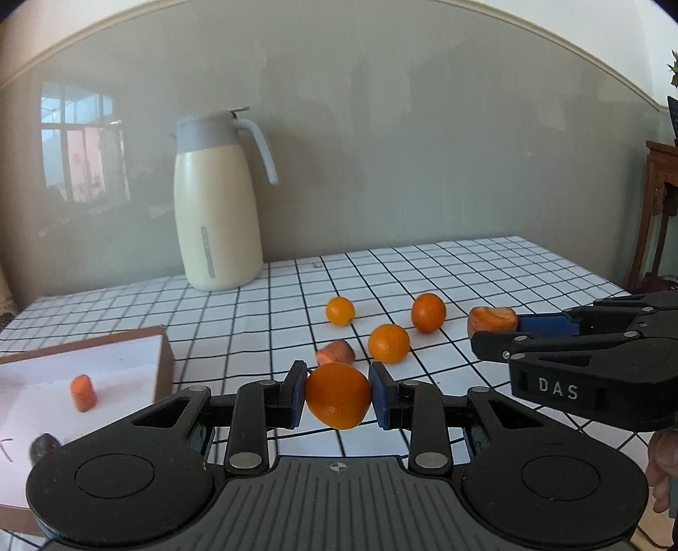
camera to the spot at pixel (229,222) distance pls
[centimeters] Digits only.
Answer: 43.4
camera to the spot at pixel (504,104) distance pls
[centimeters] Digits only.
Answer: 54.3
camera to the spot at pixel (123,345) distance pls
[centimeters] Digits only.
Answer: 27.6
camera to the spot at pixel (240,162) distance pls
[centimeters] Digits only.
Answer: 42.8
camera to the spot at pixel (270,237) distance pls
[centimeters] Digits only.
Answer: 57.0
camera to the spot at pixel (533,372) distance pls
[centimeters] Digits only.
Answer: 11.3
